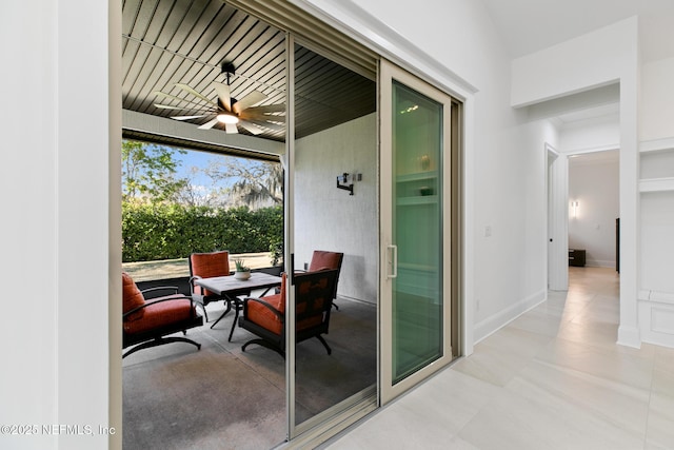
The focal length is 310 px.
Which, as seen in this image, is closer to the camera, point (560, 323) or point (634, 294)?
point (634, 294)

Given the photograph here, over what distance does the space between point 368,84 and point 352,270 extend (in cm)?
288

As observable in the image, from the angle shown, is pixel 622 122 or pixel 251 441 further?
pixel 622 122

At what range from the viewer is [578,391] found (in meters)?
2.22

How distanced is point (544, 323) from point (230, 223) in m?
5.07

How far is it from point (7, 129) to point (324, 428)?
2.14m

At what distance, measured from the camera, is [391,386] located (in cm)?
215

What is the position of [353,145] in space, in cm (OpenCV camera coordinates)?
(28, -136, 525)

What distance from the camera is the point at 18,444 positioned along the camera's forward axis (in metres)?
1.17

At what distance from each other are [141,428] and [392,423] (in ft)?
5.16

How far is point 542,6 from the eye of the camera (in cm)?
310

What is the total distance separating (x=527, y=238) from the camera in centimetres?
411

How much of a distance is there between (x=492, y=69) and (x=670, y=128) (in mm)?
2141

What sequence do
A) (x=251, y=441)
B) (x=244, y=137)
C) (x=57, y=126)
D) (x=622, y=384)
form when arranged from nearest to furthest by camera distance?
(x=57, y=126)
(x=251, y=441)
(x=622, y=384)
(x=244, y=137)

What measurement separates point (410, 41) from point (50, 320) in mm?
2419

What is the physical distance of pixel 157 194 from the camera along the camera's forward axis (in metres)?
4.96

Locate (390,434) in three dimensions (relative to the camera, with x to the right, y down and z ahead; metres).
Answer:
(0.31, 1.23, 1.80)

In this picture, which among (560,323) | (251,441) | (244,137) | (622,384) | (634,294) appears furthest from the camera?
(244,137)

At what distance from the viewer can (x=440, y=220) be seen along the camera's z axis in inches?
106

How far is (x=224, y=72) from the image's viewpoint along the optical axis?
3.41 meters

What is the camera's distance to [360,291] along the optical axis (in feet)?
16.6

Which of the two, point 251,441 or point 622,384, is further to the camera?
point 622,384

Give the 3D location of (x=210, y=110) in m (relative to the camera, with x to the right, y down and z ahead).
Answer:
(-1.92, -1.74, 4.62)
